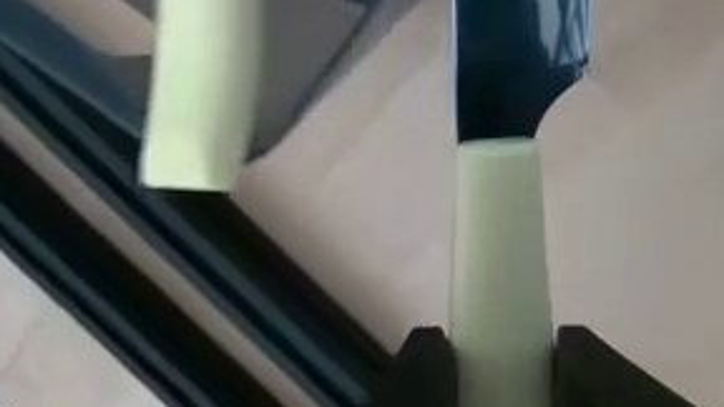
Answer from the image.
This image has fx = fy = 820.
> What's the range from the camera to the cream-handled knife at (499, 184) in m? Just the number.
0.095
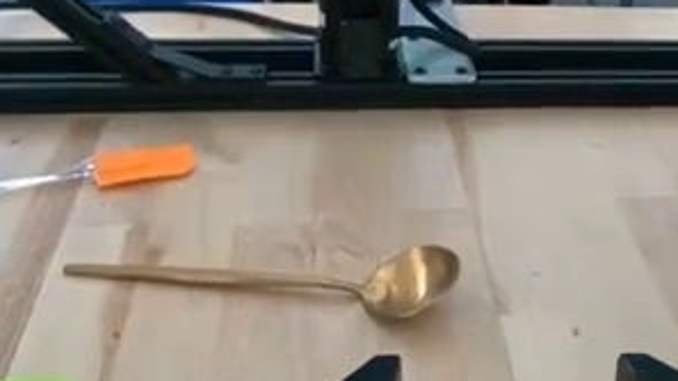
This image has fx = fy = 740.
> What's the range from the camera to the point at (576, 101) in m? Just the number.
0.538
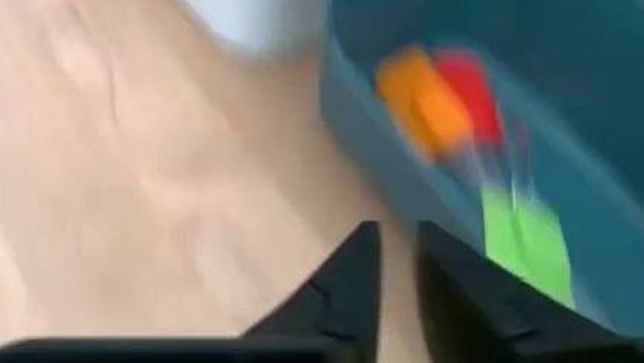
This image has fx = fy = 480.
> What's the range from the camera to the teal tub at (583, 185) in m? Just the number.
0.239
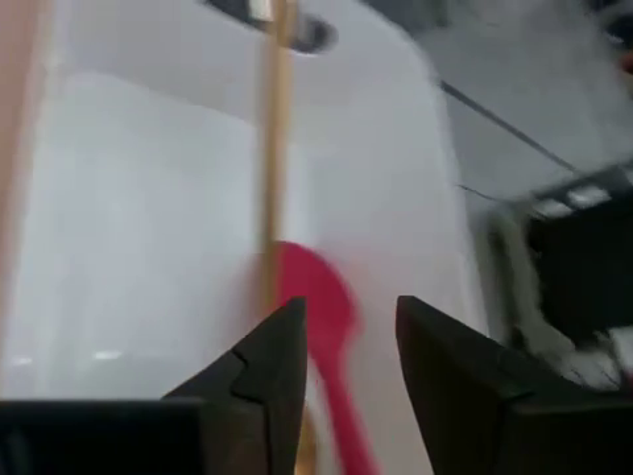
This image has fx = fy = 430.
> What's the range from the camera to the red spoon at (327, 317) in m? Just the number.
0.188
